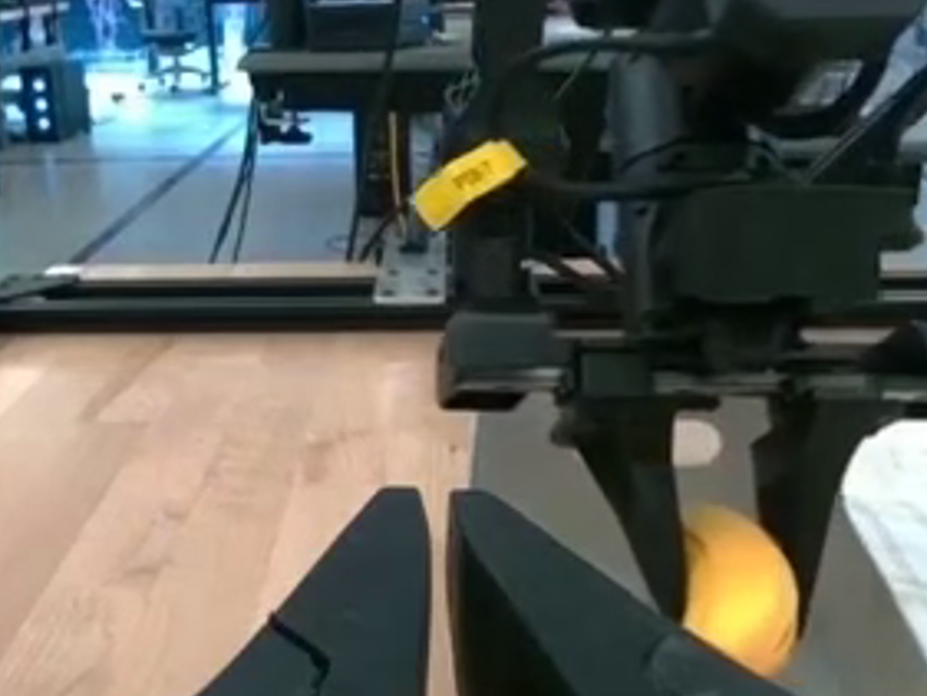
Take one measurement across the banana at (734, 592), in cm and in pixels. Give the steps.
Real size: about 3.1 cm
Opposite edges: (691, 592), (796, 592)
Size in the image = 796 - 691 = 105 px
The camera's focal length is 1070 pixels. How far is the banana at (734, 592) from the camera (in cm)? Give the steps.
Distance from the camera = focal length * real size / size in the image = 1070 * 3.1 / 105 = 31.6 cm
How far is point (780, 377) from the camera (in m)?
0.342
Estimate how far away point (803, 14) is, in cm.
28.9
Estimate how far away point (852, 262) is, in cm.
29.8
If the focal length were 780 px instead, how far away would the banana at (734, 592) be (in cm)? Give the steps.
Distance from the camera = focal length * real size / size in the image = 780 * 3.1 / 105 = 23.0 cm
